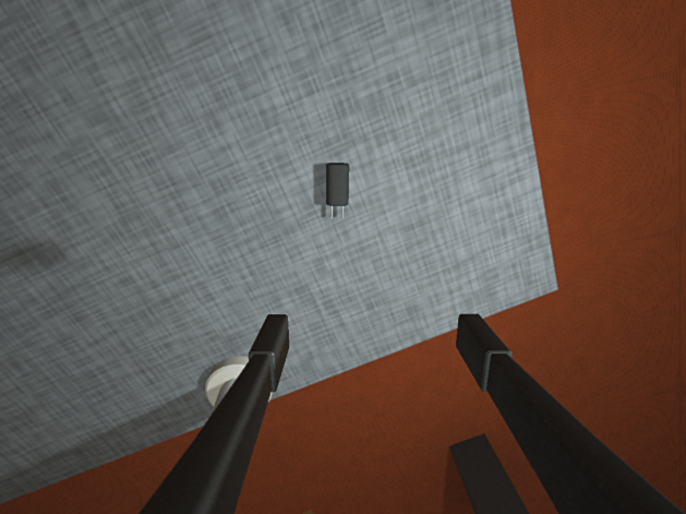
Which one's further back, the spot at (546, 377) or the plug at (337, 186)? The spot at (546, 377)
Which one's further back, the spot at (650, 329) or the spot at (584, 69)? The spot at (650, 329)
Which one's further back, the spot at (664, 265) or the spot at (581, 63)? The spot at (664, 265)
Which one's further back, the spot at (668, 471) or the spot at (165, 431)? The spot at (668, 471)
Not the pixel distance, the real one: how far is the spot at (584, 69) from the plug at (337, 186)? 99.1 centimetres
Distance of the spot at (581, 63) relative to the spot at (650, 329)? 104.2 centimetres
